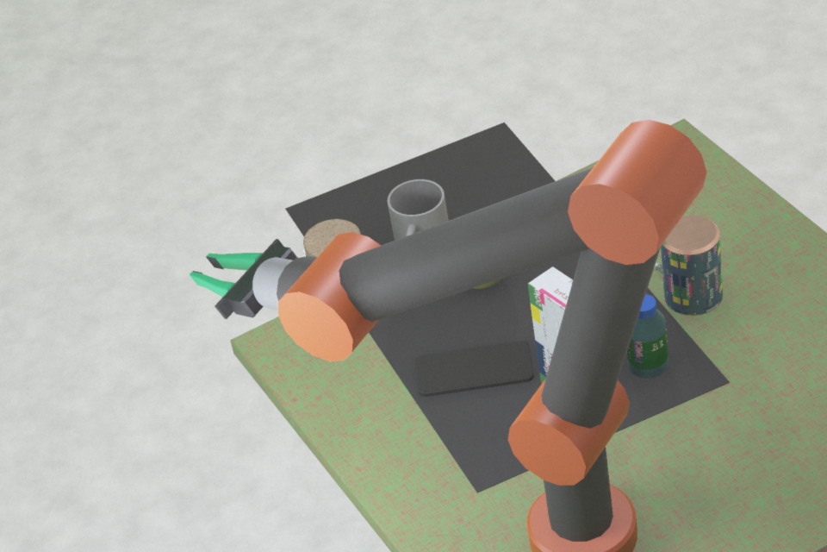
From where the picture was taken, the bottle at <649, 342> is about 2.48 meters away.
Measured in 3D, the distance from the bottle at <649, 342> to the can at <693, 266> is 0.12 meters.
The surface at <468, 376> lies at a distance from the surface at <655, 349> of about 0.24 meters.
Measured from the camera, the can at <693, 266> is 2.53 meters away.
